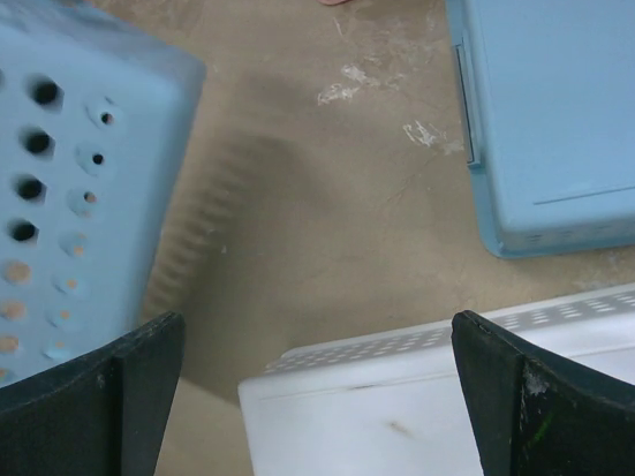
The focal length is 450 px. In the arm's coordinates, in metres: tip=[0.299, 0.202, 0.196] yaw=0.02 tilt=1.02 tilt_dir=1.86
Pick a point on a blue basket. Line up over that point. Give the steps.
Blue basket: at (72, 107)
Where the gripper would land: (425, 310)
Offset right in the picture: about -0.069 m
Offset up in the picture: about 0.069 m
Picture right, in the arm's axes = (cos(yaw), sin(yaw)) = (cos(0.02), sin(0.02)) = (1.000, 0.020)
Picture up, in the arm's axes = (-sin(yaw), cos(yaw)) = (-0.020, 1.000)
Move = offset right * picture right + offset up * picture up = -0.069 * (1.000, 0.020) + 0.069 * (-0.020, 1.000) = (-0.070, 0.068) m
New position = tip + move = (0.299, 0.202) + (-0.070, 0.068) = (0.229, 0.270) m
Length of the move = sqrt((-0.070)^2 + 0.068^2) = 0.098 m
Lined up before moving (within 0.02 m)? 0.098 >= 0.02, so no
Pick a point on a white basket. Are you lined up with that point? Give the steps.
White basket: at (363, 450)
Where the gripper would land: (425, 310)
Offset right in the picture: about -0.019 m
Offset up in the picture: about -0.075 m
Picture right, in the arm's axes = (cos(yaw), sin(yaw)) = (cos(0.02), sin(0.02)) = (1.000, 0.020)
Picture up, in the arm's axes = (-sin(yaw), cos(yaw)) = (-0.020, 1.000)
Move = offset right * picture right + offset up * picture up = -0.019 * (1.000, 0.020) + (-0.075) * (-0.020, 1.000) = (-0.017, -0.075) m
New position = tip + move = (0.299, 0.202) + (-0.017, -0.075) = (0.282, 0.127) m
Length of the move = sqrt((-0.017)^2 + (-0.075)^2) = 0.077 m
Lined up (within 0.02 m)? 0.077 >= 0.02, so no
